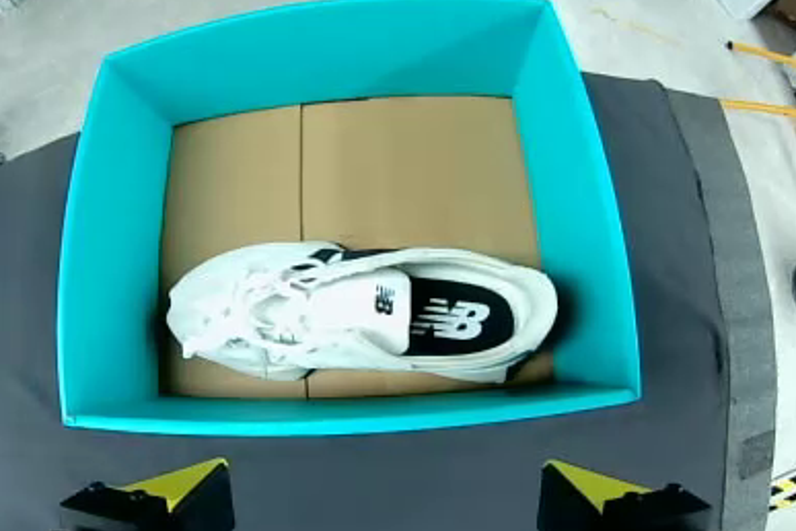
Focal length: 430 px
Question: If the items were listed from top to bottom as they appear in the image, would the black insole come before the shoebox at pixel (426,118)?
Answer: no

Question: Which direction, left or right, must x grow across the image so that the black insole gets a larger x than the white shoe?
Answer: right

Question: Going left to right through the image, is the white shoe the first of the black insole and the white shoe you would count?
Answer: yes

